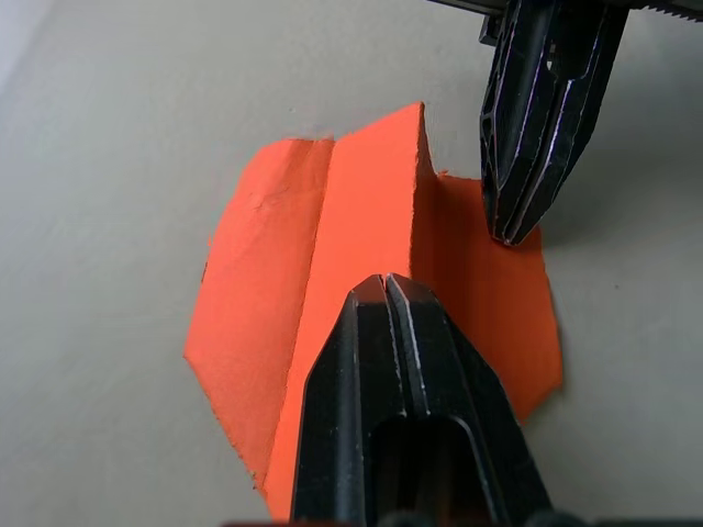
Input: Quick one: depth of point (209,156)? In mm, please. Number only.
Output: 167
Input: What's the distance to point (146,230) from the camera position? In mm, please. Number only.
Output: 151
Input: From this vantage point, how far off is point (20,397)? In mm, please. Number only.
Output: 124
